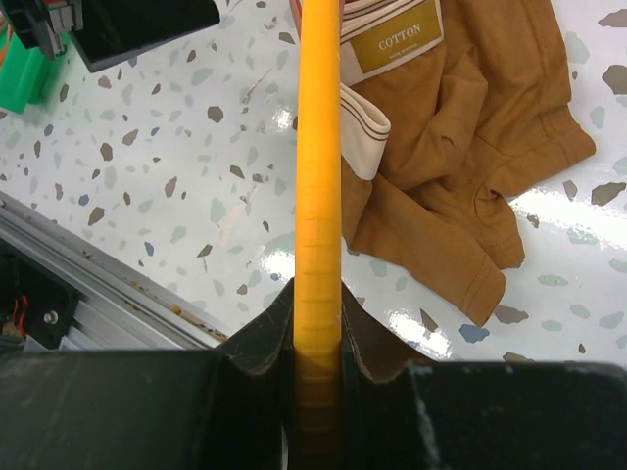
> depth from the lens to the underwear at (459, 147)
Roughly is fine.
238 millimeters
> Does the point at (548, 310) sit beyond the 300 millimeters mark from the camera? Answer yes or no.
No
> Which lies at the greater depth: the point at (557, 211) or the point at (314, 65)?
The point at (557, 211)
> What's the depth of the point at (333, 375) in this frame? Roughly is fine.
82 millimeters
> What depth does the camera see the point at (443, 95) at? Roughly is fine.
246 millimeters
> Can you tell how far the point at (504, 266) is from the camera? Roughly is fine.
255 millimeters
